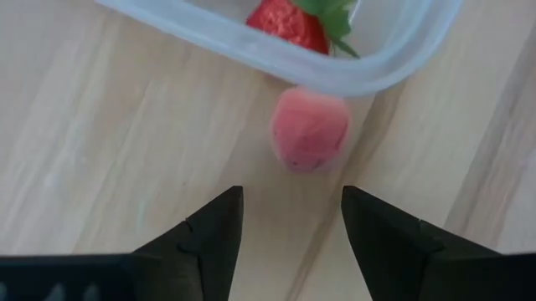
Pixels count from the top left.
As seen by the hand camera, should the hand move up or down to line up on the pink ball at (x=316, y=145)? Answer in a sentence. In my own camera frame, to point at the pink ball at (x=316, y=145) I have to go up.
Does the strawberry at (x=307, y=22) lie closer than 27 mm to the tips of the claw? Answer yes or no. no
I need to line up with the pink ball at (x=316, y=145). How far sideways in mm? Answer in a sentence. Measured left/right from the fingertips, the pink ball at (x=316, y=145) sits 6 mm to the right.
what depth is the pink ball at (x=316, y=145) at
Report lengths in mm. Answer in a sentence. The camera sees the pink ball at (x=316, y=145) at a depth of 91 mm.
